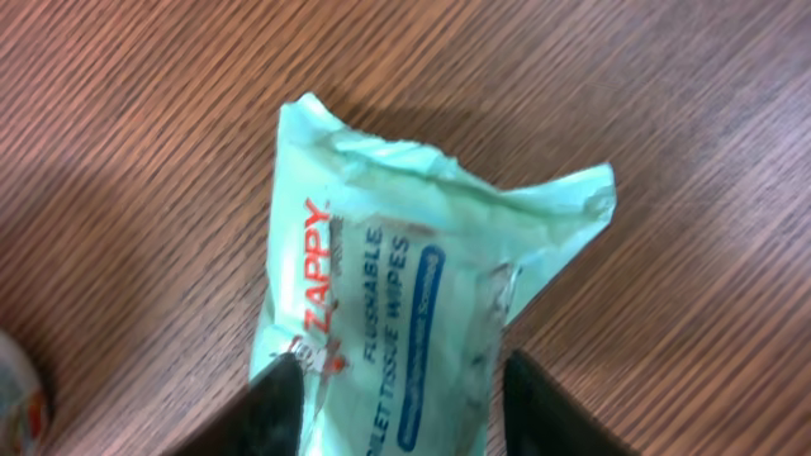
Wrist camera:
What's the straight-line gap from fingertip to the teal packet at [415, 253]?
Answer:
Something like 33 millimeters.
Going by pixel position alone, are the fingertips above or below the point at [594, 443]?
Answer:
The fingertips appear above the point at [594, 443] in the picture.
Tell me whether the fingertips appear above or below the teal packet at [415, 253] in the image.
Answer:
The fingertips appear below the teal packet at [415, 253] in the image.
